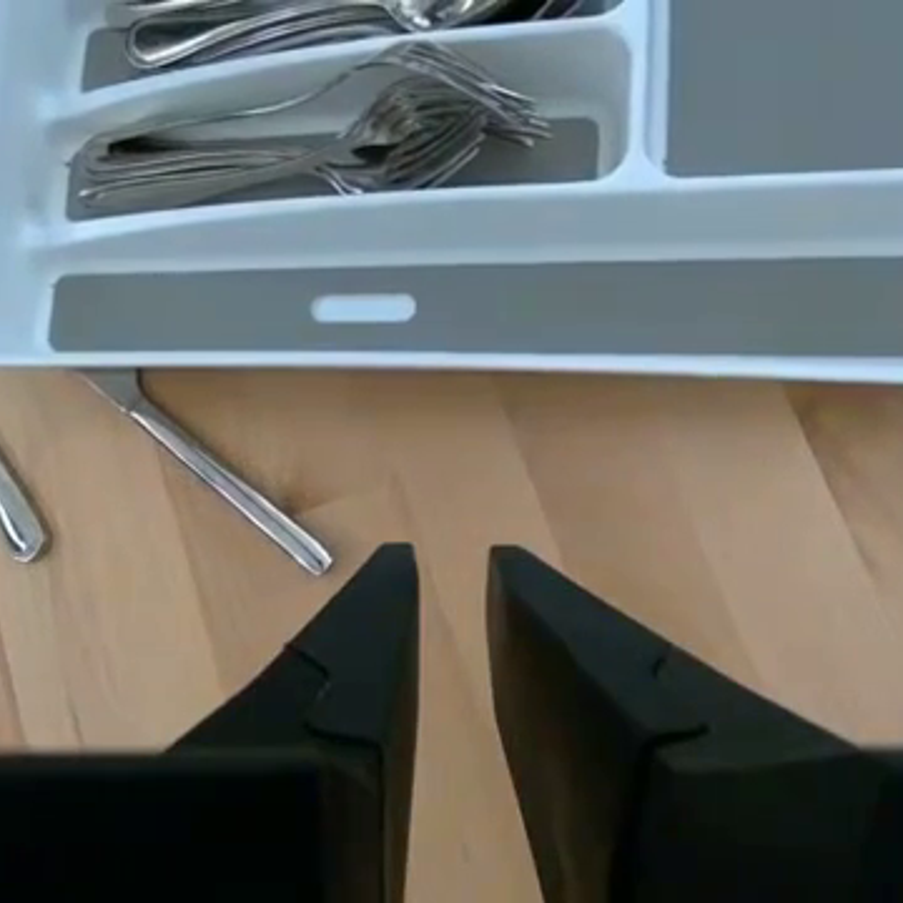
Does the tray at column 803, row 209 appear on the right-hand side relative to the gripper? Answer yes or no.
Yes
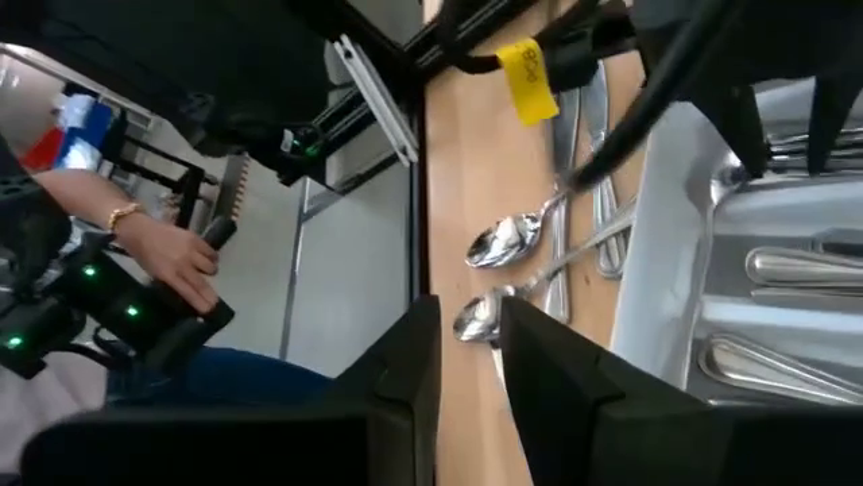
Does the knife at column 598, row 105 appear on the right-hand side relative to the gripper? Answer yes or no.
Yes
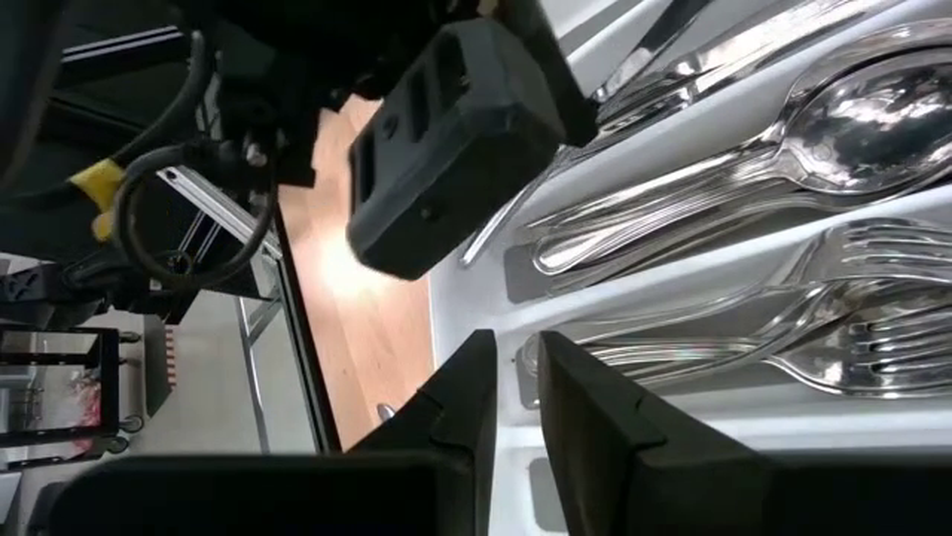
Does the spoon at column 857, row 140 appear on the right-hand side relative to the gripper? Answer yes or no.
Yes
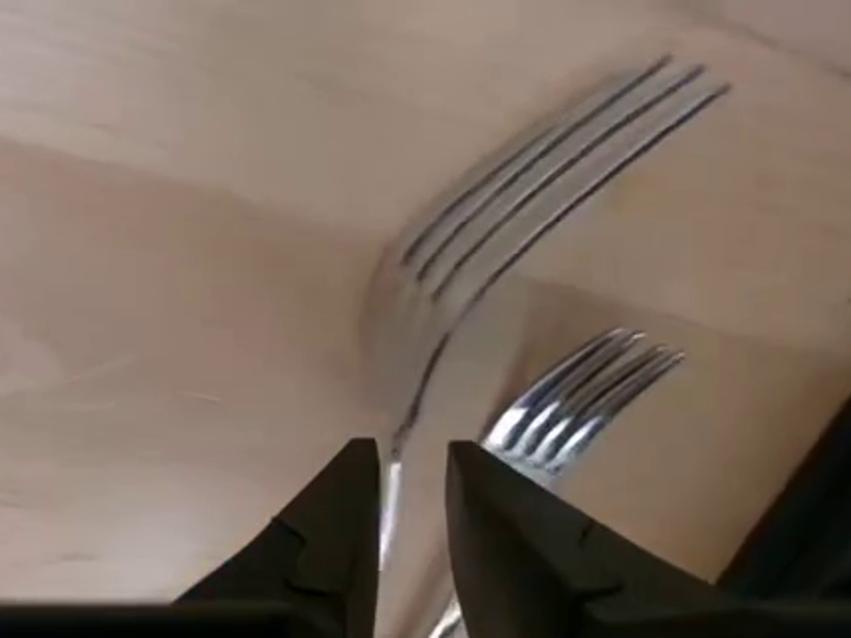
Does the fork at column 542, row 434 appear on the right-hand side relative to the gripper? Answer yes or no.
Yes
